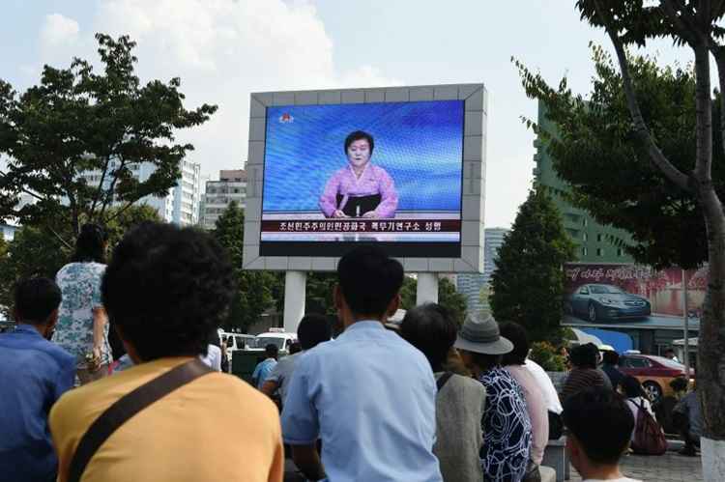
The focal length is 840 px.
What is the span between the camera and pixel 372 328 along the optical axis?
266 centimetres

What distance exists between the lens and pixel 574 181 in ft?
41.5

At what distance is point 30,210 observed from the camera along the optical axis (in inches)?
833

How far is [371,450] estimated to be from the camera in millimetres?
2453

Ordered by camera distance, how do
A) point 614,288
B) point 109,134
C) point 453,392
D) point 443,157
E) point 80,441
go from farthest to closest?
point 614,288
point 443,157
point 109,134
point 453,392
point 80,441

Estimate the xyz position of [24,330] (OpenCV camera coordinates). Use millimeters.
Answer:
(-1401, 373, 3494)

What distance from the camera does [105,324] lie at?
4957mm

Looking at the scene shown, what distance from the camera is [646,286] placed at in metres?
43.8

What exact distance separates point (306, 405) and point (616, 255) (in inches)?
3144

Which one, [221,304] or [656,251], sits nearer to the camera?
[221,304]

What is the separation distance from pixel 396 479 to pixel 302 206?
22.6 metres

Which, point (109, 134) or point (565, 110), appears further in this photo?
point (109, 134)

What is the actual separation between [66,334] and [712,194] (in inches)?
208

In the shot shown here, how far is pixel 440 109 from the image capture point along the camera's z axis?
24516mm

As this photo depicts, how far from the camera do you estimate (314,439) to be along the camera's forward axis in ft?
8.55

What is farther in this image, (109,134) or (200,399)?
(109,134)

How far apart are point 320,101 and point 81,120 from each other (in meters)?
7.81

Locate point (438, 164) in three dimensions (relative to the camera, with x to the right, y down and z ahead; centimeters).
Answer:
(217, -218, 2406)

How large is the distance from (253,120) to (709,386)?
20.8 meters

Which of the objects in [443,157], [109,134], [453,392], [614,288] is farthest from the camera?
[614,288]

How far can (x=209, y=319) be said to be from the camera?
5.75ft

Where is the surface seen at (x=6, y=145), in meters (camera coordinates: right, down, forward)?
(-8.63, -2.32, 20.42)

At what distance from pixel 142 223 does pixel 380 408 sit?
38.8 inches
